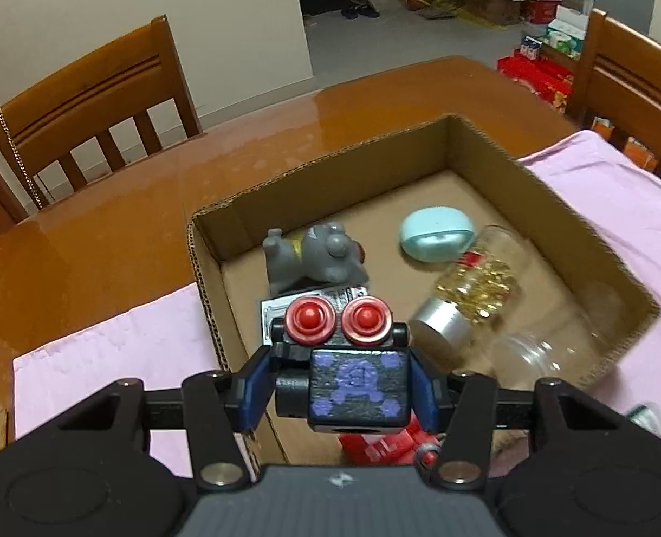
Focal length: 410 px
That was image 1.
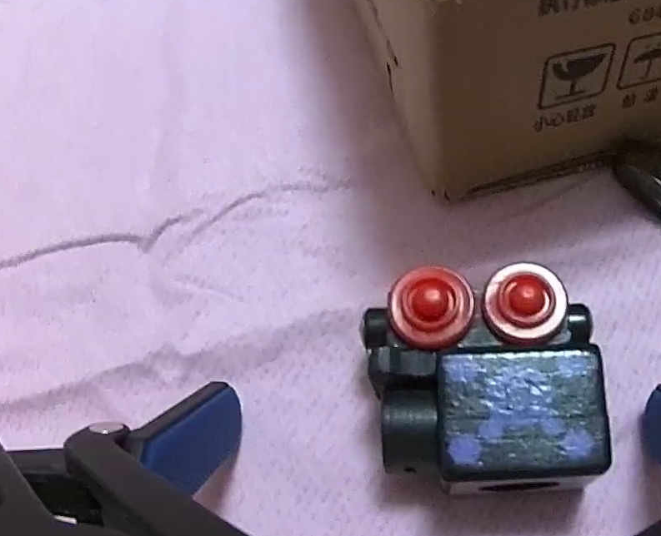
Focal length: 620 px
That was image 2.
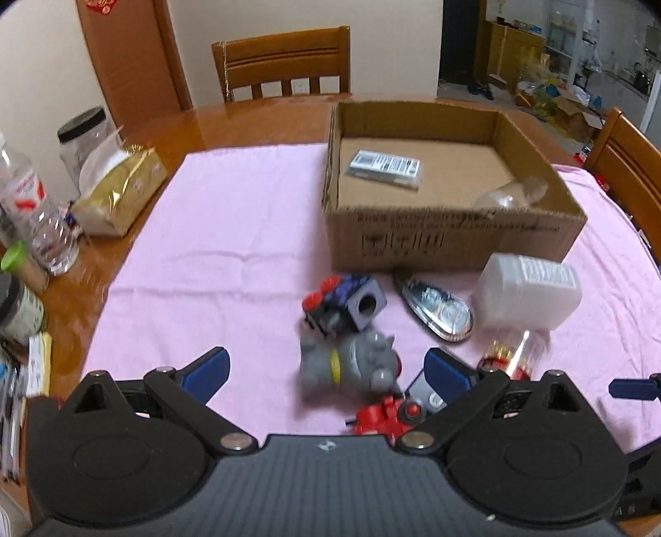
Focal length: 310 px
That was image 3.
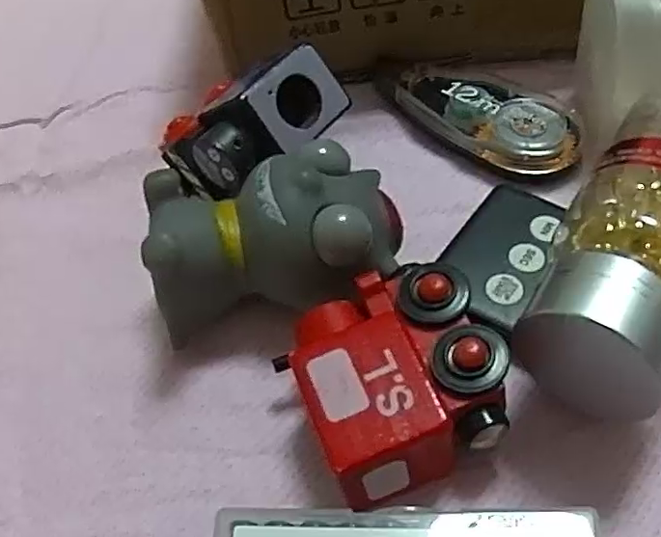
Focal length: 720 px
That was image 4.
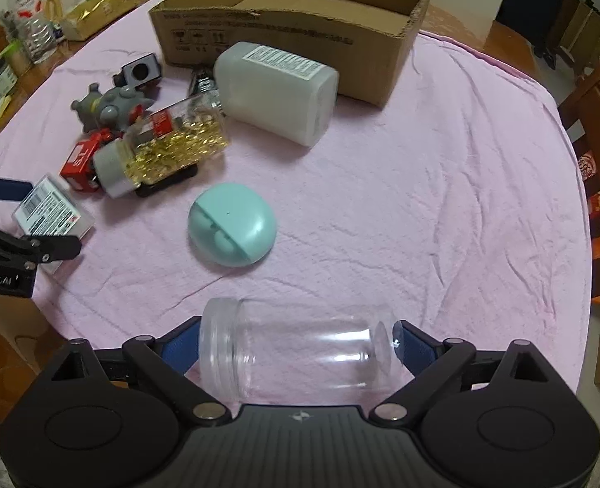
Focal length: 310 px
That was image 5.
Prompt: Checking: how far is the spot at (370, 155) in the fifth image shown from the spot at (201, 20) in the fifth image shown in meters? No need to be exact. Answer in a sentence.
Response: It's about 0.20 m.

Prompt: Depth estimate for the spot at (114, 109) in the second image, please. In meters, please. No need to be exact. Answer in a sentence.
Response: The camera is 0.22 m from the spot at (114, 109) in the second image.

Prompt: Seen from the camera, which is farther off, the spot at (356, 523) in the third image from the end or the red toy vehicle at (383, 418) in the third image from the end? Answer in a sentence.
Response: The red toy vehicle at (383, 418) in the third image from the end is more distant.

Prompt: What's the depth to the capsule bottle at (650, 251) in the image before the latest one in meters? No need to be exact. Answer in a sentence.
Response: The depth is 0.15 m.

